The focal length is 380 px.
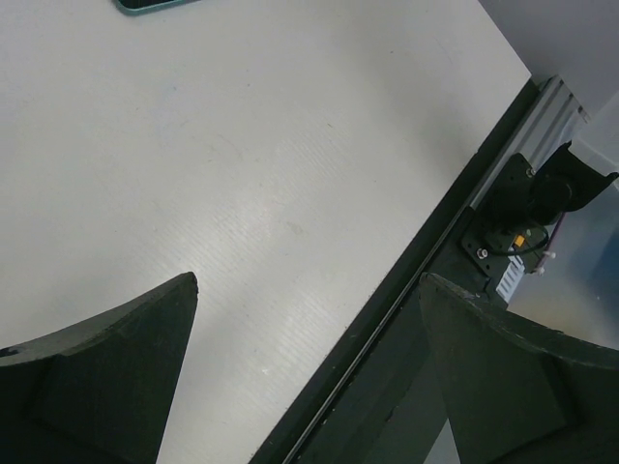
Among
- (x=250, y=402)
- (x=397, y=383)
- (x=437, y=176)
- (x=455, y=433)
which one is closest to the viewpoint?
(x=455, y=433)

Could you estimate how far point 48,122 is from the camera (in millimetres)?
318

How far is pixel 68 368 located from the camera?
71 millimetres

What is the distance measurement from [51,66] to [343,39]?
314 mm

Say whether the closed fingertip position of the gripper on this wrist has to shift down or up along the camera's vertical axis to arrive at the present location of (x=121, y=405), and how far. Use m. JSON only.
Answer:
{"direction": "down", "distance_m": 0.023}

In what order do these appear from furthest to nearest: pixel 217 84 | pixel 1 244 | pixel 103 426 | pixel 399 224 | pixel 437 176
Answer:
pixel 437 176 → pixel 399 224 → pixel 217 84 → pixel 1 244 → pixel 103 426

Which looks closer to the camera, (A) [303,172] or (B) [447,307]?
(B) [447,307]

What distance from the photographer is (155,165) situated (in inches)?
13.76

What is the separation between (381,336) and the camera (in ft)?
1.389

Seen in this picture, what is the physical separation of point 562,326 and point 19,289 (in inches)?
25.76

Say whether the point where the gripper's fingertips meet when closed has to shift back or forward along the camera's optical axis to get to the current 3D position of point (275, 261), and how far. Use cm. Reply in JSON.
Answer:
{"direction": "forward", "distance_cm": 23.5}

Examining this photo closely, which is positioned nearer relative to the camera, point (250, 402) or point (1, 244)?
point (1, 244)

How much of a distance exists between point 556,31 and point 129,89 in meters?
0.648

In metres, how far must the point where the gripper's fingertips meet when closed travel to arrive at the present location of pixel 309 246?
0.254

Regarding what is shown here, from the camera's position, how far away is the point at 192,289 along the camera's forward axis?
0.146 m

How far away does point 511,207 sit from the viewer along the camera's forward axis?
48.4 cm

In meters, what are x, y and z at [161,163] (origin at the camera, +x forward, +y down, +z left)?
(0.352, -0.069, 0.140)

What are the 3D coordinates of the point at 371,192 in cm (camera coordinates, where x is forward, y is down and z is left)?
(44.8, -5.3, -7.1)

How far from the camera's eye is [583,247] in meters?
0.599

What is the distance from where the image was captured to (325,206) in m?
0.419

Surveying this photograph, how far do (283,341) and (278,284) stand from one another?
57mm

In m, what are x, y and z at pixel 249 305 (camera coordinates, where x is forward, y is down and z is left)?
(0.367, 0.065, 0.061)

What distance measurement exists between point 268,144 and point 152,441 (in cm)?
33.3

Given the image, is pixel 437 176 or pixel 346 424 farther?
pixel 437 176

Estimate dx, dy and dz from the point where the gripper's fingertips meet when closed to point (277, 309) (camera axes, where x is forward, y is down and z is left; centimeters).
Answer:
(22.9, 5.4, 3.3)

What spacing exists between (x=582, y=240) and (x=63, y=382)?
2.351ft

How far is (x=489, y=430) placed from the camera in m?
0.091
